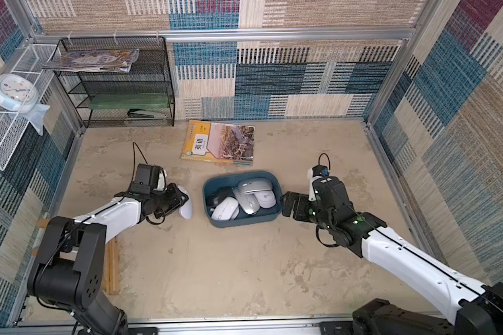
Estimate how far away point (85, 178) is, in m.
1.07
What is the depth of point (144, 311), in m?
0.80
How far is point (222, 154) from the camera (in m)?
1.10
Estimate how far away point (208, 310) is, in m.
0.80
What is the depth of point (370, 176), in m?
1.06
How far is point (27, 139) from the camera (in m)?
0.94
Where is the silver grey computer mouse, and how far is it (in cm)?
(250, 186), 99.2 cm
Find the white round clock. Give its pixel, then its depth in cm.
(10, 92), 76.1 cm
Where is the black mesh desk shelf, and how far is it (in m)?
(128, 82), 1.129 m
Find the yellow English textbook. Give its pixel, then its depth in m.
(226, 143), 1.145 m
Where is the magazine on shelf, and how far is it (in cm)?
(120, 60), 88.7 cm
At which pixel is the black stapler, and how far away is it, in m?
(133, 113), 1.112 m
